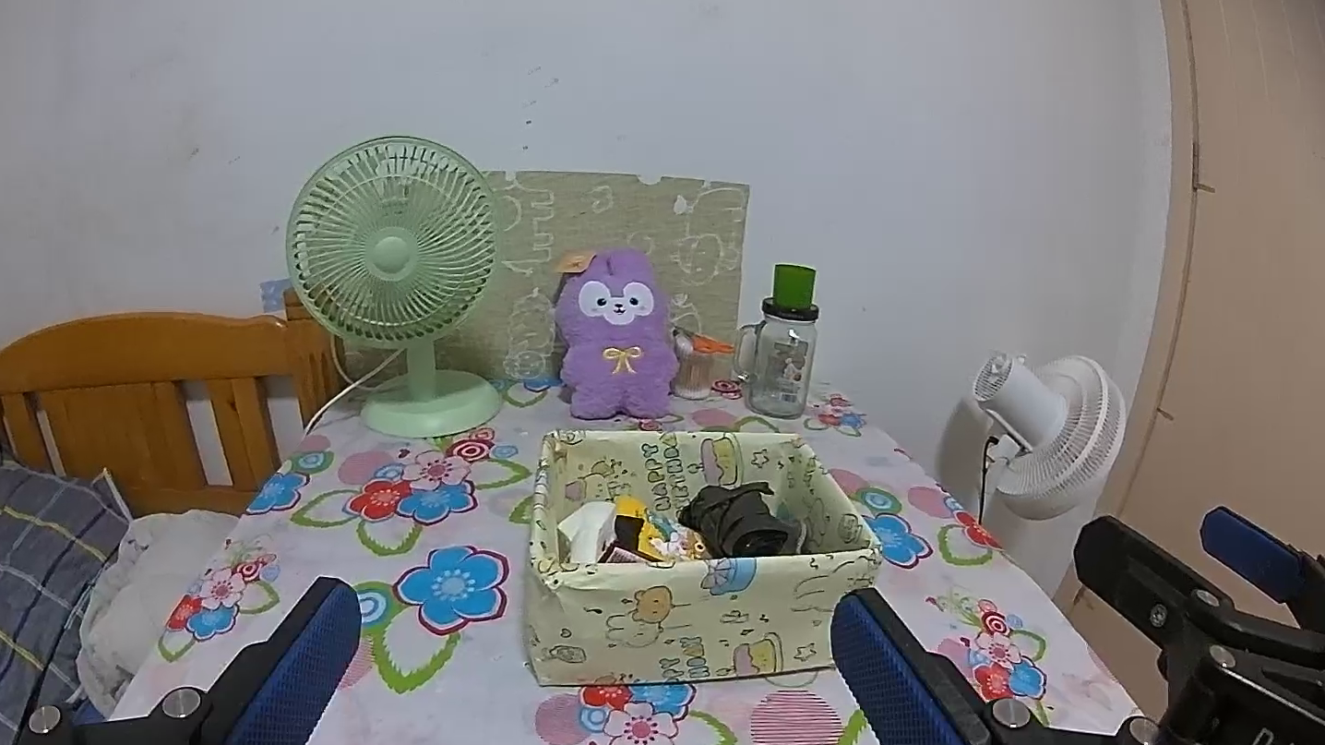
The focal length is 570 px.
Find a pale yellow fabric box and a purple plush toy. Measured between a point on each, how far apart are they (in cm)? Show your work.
Pale yellow fabric box: at (697, 619), depth ≈ 28.2 cm
Purple plush toy: at (620, 361), depth ≈ 64.6 cm
Difference in the image plane ≈ 17.4 cm
Depth difference = 64.6 - 28.2 = 36.4 cm
Total distance = sqrt(difference in the image plane^2 + depth difference^2) = sqrt(17.4^2 + 36.4^2) = 40.3 cm
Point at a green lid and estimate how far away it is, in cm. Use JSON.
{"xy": [789, 277], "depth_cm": 62.6}
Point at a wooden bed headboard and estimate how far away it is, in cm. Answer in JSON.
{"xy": [107, 381], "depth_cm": 67.8}
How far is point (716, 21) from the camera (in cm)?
60.2
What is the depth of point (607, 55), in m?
0.617
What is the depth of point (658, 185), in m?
0.695
